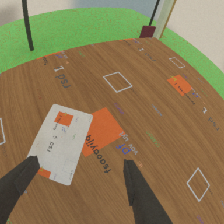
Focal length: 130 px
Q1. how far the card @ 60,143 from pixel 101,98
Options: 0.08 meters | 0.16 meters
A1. 0.08 meters

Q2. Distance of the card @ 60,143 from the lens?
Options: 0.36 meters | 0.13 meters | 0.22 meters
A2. 0.13 meters

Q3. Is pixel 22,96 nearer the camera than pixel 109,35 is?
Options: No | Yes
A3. Yes

